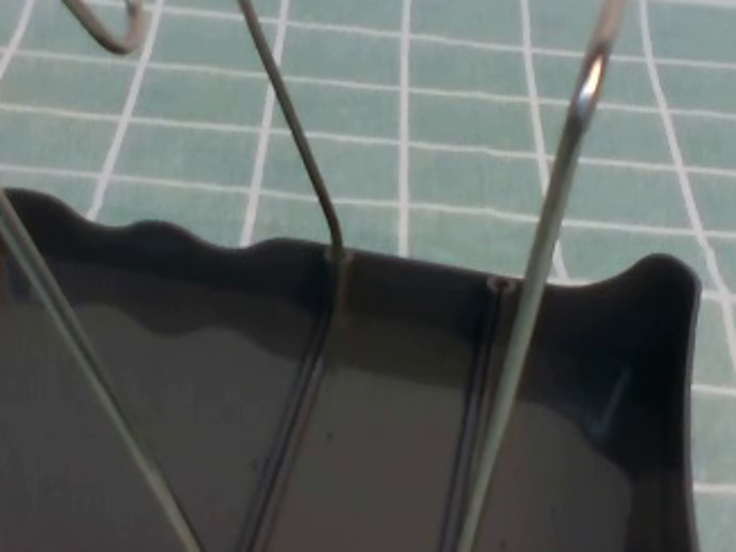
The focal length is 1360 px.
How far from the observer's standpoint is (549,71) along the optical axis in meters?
0.547

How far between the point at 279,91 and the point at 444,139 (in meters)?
0.063

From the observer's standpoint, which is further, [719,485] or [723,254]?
[723,254]

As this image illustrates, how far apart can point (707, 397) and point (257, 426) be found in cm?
13.4

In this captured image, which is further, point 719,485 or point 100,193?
point 100,193

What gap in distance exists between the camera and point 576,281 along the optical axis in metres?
0.439

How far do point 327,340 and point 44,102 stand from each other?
0.161 m

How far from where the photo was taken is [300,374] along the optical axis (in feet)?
1.265

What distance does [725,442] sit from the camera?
1.264ft

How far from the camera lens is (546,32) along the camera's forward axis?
22.56 inches

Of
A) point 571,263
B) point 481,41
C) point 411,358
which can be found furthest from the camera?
point 481,41

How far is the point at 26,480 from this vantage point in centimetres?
34.4

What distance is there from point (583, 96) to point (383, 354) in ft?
0.634

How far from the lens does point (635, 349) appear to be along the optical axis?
1.308 ft

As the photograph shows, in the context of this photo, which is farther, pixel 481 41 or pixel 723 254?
pixel 481 41

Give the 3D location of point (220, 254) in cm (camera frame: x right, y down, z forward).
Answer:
(-4.4, -0.6, 40.6)

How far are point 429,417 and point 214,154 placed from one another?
0.145 m

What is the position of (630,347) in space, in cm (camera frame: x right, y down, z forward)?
(7.7, 2.1, 39.9)

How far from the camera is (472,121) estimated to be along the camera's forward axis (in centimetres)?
51.1

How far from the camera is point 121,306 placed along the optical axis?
1.318 ft

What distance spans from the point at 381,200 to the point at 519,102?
9.1 centimetres

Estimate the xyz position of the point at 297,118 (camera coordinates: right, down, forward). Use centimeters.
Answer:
(-2.6, -5.8, 50.0)

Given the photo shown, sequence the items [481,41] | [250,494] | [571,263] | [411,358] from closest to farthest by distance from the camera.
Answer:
[250,494], [411,358], [571,263], [481,41]
